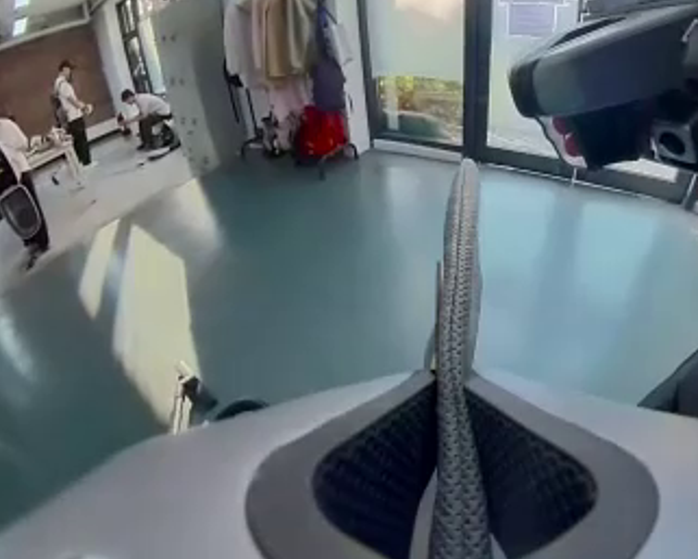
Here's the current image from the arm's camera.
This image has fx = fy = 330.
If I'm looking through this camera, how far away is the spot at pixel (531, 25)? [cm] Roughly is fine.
140
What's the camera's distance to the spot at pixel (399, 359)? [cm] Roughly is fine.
124
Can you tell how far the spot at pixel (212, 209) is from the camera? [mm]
2319
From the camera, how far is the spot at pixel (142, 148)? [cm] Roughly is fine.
467
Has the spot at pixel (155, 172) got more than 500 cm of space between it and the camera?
No
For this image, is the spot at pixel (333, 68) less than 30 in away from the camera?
No
